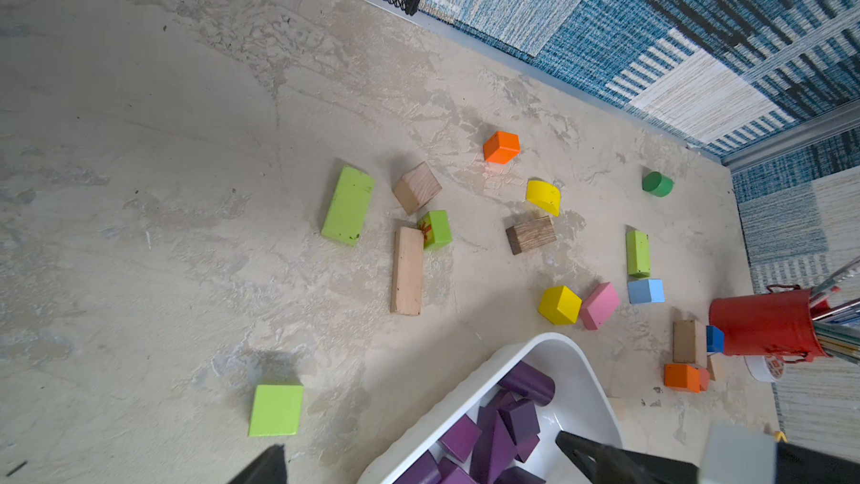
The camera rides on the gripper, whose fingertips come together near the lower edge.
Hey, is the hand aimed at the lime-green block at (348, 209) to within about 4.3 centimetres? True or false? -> False
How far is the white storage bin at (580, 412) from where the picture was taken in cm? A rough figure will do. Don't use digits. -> Thirty-two centimetres
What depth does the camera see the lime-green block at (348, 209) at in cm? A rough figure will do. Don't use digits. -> Twenty-seven centimetres
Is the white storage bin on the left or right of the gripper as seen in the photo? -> Right
